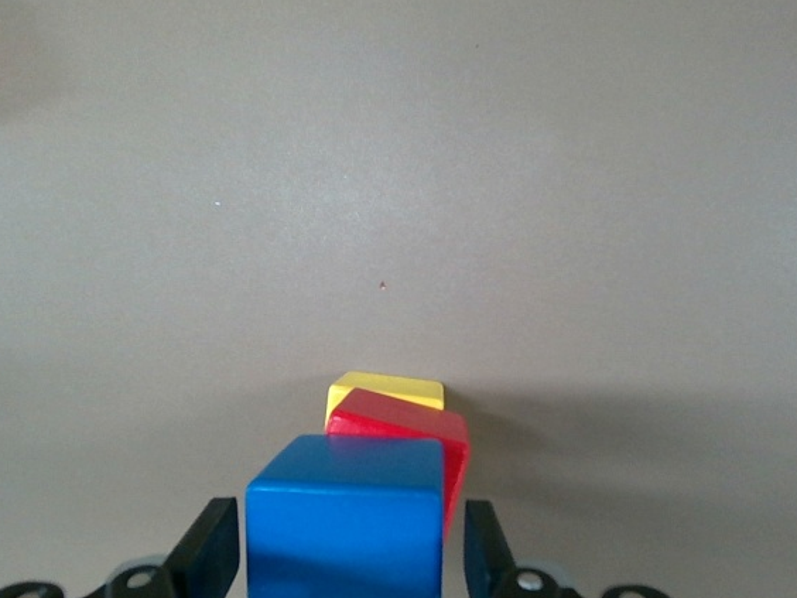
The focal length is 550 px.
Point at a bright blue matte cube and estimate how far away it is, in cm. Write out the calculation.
Location: (342, 512)
Edge pixels: (248, 549), (441, 549)
Size in pixels = 441 − 248 = 193 px
Real size ≈ 4.7 cm
Depth = focal length × real size / size in pixels = 550 × 4.7 / 193 = 13.4 cm
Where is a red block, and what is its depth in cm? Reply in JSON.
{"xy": [370, 416], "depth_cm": 18.3}
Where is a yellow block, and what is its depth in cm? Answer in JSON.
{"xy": [424, 392], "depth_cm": 25.2}
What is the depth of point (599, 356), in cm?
26.9
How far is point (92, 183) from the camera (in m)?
0.29
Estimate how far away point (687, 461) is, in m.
0.27
